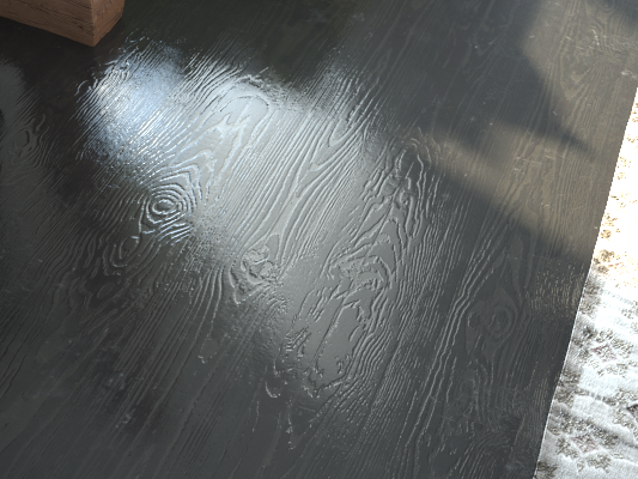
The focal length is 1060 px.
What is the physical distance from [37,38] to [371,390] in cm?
141

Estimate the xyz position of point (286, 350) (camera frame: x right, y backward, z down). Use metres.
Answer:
(-0.07, -2.25, 0.23)

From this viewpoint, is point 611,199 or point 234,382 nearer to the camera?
point 234,382

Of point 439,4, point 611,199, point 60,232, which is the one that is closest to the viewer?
point 60,232

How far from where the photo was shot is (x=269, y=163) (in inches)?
105

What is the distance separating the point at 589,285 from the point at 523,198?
1.05ft

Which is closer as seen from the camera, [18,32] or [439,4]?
[18,32]

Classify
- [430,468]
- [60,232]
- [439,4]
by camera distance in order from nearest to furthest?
1. [430,468]
2. [60,232]
3. [439,4]

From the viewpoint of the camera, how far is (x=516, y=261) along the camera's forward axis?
2.52m

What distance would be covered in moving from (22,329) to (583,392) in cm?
119

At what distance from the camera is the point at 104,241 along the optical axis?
7.90 feet

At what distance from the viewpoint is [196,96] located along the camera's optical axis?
2818mm

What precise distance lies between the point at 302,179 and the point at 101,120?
534mm

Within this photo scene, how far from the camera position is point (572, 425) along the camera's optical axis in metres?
2.18

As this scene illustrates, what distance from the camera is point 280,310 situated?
2323mm

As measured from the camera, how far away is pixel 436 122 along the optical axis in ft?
9.38

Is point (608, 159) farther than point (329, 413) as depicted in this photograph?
Yes

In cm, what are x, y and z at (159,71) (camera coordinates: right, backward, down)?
(-43, -287, -45)

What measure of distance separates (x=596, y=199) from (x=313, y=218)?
2.47 ft

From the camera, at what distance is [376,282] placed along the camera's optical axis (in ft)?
7.93

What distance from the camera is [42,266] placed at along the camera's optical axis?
2.34 meters

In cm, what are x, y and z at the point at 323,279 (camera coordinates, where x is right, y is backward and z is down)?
(1, -240, 9)

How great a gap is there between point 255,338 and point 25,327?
474 mm
